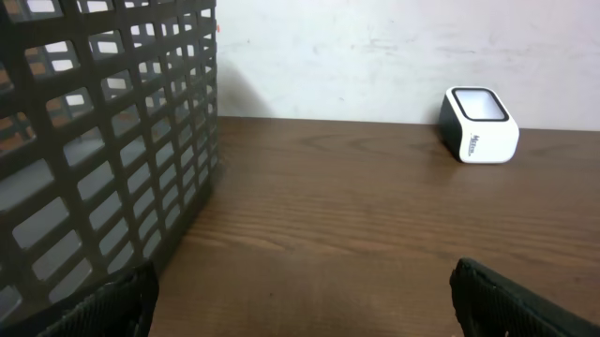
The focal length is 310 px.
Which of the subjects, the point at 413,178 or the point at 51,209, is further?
the point at 413,178

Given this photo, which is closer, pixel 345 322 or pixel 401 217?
pixel 345 322

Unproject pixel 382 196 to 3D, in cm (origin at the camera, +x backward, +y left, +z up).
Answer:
(-40.6, -10.7, -3.6)

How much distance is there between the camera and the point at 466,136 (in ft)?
1.50

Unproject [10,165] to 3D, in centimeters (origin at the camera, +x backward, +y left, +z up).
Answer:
(-12.5, 12.0, 0.2)

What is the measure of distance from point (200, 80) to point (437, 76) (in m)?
0.43

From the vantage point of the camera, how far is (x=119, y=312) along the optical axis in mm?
77

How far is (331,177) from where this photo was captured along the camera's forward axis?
44.2 cm

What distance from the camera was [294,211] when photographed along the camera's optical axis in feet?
1.24

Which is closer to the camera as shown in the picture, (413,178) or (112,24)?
(112,24)

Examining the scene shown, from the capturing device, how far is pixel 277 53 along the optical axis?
549 mm

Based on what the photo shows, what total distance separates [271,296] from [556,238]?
12.80 inches

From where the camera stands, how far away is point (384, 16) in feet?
1.64

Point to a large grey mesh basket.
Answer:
(94, 140)

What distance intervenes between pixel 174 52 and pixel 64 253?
163 millimetres

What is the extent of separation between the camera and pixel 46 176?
14.8 centimetres

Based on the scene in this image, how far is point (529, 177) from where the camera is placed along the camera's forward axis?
44.8 cm

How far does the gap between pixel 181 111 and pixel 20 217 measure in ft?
0.51
